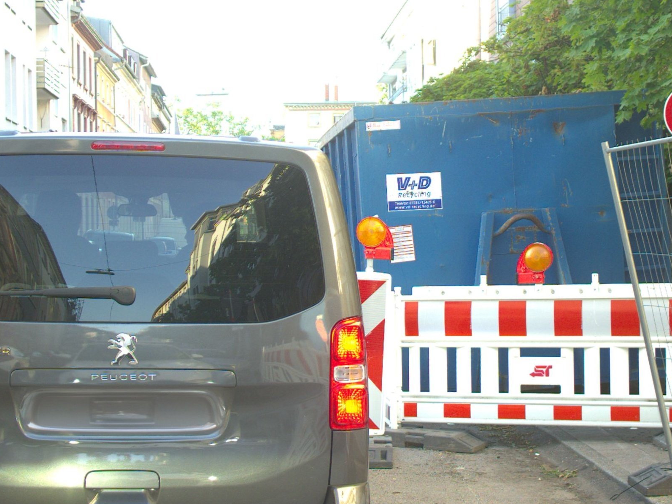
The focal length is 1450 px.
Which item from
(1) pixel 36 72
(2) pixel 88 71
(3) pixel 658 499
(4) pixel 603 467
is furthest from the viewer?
(2) pixel 88 71

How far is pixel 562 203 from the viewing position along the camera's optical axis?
38.6ft

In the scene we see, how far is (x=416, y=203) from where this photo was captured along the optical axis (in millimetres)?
11705

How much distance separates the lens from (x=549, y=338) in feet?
33.2

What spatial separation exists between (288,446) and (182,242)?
81 cm

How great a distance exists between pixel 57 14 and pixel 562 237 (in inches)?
1653

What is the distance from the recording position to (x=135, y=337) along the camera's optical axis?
197 inches

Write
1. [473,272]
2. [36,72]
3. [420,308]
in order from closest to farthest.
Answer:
[420,308] < [473,272] < [36,72]

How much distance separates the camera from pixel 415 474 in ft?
30.8

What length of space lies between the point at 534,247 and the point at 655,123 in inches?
54.7

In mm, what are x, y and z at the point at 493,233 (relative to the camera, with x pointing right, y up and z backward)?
(1274, 150, -11729)

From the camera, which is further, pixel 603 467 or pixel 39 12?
pixel 39 12

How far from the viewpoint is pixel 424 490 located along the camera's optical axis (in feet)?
28.5

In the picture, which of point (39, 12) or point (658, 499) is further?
point (39, 12)

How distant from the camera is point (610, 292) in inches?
469

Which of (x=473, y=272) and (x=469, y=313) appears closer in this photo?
(x=469, y=313)

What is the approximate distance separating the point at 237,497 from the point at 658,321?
5.50 m

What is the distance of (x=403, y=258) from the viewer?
9821 millimetres

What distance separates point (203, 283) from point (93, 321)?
41 centimetres

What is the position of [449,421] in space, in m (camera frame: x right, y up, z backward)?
(0.81, -1.20, -10.35)

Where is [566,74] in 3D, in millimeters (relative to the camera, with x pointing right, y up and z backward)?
(2579, 1969, -16198)

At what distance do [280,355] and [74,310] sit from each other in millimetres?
736

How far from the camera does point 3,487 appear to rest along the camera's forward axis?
16.2 feet
